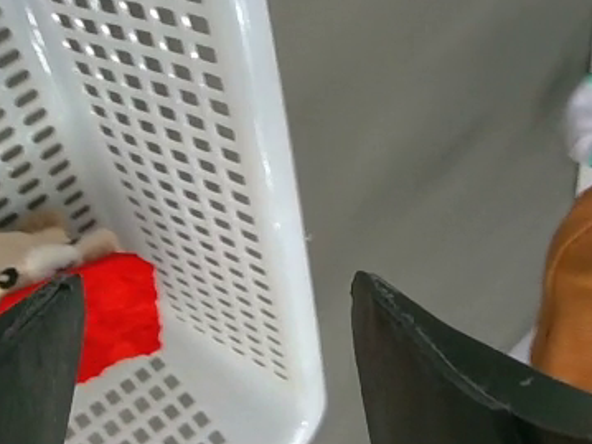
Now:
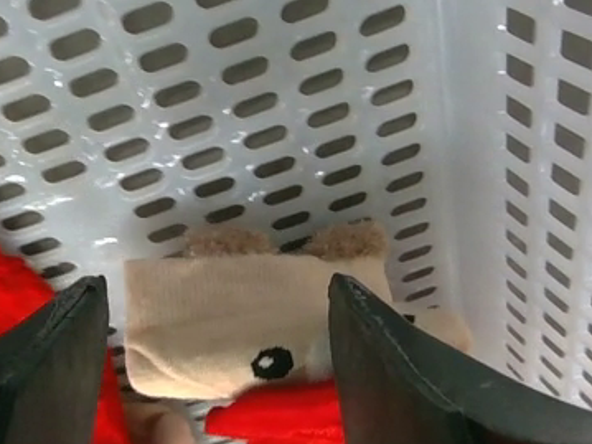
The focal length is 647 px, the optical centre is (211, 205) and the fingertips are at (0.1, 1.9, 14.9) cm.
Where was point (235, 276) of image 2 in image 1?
out of view
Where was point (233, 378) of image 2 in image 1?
out of view
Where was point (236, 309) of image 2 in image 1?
out of view
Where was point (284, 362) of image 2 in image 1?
[13, 274]
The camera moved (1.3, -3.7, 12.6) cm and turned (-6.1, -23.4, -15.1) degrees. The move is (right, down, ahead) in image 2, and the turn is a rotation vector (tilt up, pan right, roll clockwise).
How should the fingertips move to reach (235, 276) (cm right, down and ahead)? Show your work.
Match in image 1: out of view, so can't triangulate
Depth by eye ≈ 15.1 cm
Right of the camera = (x - centre x) · depth / focal length = (235 - 211) · 15.1 / 647 = 0.6 cm
Down from the camera = (y - centre y) · depth / focal length = (276 - 205) · 15.1 / 647 = 1.7 cm
From the fingertips = (right, down, depth) - fingertips = (0.6, 1.7, 15.1) - (0.1, 1.9, 14.9) = (0.5, -0.2, 0.2) cm
Would the fingertips close on that exact spot? yes
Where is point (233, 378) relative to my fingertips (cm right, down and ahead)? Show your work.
Match in image 1: out of view, so can't triangulate
Depth by eye ≈ 14.7 cm
Right of the camera = (x - centre x) · depth / focal length = (233 - 211) · 14.7 / 647 = 0.5 cm
Down from the camera = (y - centre y) · depth / focal length = (378 - 205) · 14.7 / 647 = 3.9 cm
From the fingertips = (right, down, depth) - fingertips = (0.5, 3.9, 14.7) - (0.1, 1.9, 14.9) = (0.4, 2.0, -0.2) cm
Would the fingertips close on that exact spot? maybe
